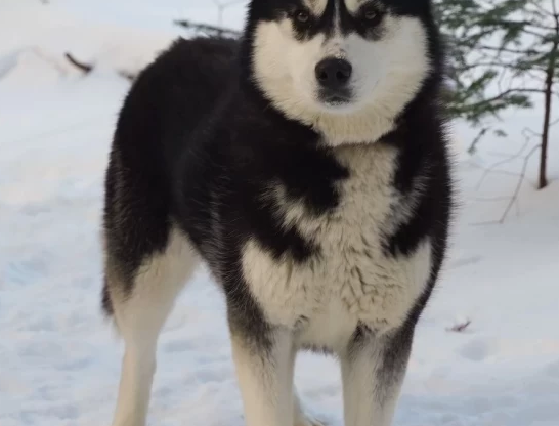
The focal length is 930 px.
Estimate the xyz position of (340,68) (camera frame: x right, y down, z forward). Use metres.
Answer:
(0.16, -0.37, 2.39)

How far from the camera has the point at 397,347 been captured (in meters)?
2.70

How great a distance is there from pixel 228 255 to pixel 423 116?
2.29 feet

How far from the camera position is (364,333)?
266cm

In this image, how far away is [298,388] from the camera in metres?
3.99

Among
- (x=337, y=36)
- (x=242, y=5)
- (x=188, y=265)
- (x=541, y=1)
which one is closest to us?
(x=337, y=36)

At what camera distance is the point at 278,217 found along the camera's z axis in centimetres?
257

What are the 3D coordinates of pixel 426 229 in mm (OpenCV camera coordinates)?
(419, 48, 2640)

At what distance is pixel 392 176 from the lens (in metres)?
2.59

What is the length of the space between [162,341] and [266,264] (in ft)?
6.93

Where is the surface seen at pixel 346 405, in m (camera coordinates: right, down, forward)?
(0.20, 0.57, 2.76)

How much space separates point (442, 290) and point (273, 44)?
259 centimetres

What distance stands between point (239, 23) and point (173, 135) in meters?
6.40

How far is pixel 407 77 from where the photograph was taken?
2574 mm

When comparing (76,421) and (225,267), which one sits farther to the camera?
(76,421)

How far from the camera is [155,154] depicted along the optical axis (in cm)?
343

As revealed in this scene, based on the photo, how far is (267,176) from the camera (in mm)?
2627

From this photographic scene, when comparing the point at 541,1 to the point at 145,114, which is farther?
the point at 541,1

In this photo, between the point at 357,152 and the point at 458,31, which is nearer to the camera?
the point at 357,152

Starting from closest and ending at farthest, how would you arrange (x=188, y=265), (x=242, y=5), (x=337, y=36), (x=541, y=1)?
(x=337, y=36) < (x=188, y=265) < (x=541, y=1) < (x=242, y=5)

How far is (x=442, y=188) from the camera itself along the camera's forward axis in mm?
2741

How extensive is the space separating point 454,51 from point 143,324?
233cm

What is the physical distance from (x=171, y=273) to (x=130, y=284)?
0.52 feet
